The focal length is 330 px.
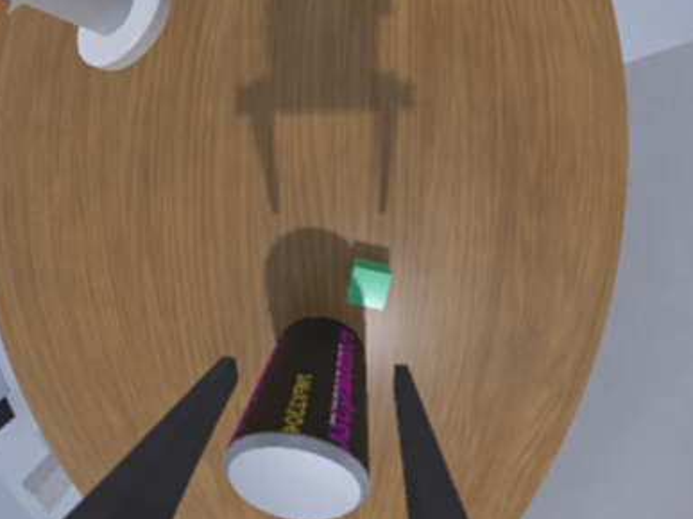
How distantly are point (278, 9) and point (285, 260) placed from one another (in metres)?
0.175

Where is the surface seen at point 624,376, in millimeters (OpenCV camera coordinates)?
(496, 223, 418)

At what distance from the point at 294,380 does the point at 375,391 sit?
113 mm

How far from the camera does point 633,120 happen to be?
0.383 meters

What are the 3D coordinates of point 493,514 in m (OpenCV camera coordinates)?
(0.175, 0.319, 0.292)

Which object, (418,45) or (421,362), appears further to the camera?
(421,362)

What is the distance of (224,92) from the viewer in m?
0.192

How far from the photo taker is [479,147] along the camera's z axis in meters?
0.194

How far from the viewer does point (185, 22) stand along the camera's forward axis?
178 millimetres

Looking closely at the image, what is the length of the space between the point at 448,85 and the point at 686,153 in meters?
0.441

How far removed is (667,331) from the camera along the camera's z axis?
1.078ft

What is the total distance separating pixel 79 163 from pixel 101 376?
0.687 feet

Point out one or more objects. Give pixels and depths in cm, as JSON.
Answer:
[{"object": "can", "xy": [305, 426], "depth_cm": 11.9}, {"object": "cube", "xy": [369, 283], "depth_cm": 19.6}]

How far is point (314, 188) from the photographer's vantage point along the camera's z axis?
0.206 m

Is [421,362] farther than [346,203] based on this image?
Yes

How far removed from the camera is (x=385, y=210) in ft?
0.682

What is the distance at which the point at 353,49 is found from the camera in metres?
0.182
